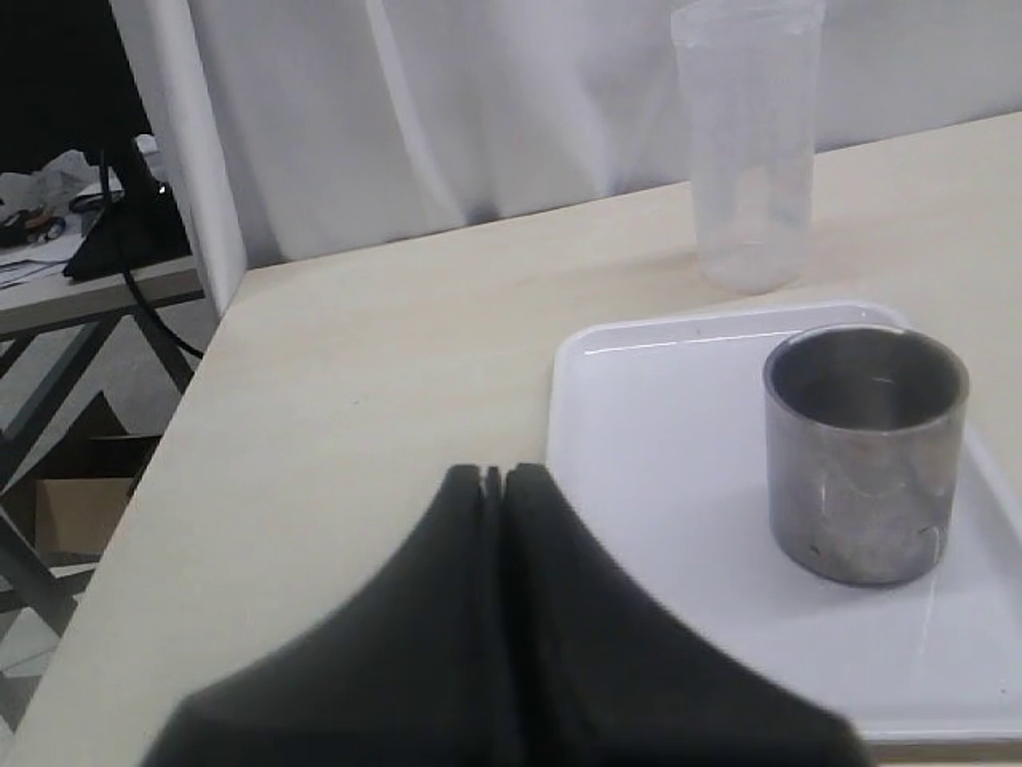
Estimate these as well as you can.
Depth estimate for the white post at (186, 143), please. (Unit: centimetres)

59.6 cm

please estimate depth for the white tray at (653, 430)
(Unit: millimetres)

409 mm

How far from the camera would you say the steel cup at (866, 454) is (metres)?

0.275 m

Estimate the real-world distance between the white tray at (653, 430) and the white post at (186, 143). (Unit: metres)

0.418 m

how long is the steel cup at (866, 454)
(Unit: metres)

0.100 m

